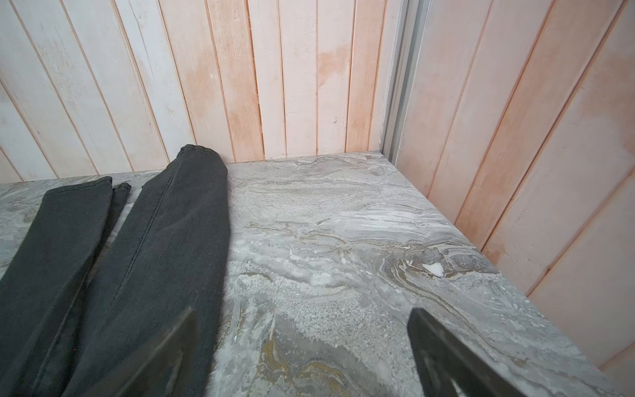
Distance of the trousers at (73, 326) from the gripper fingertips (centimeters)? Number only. 24.3
